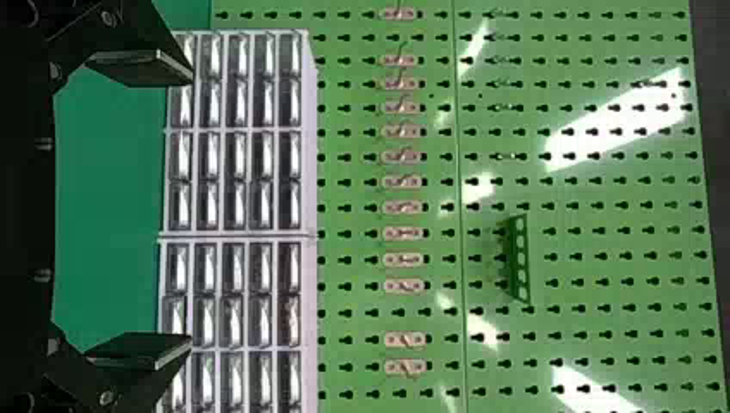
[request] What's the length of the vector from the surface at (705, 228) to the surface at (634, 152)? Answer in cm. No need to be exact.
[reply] 20 cm.
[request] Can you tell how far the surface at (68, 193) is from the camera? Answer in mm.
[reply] 384 mm.
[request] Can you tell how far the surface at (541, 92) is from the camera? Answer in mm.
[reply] 742 mm.
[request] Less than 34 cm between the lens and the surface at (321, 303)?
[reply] No.
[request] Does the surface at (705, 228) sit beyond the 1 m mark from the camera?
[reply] No.
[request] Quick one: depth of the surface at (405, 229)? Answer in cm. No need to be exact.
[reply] 71 cm.
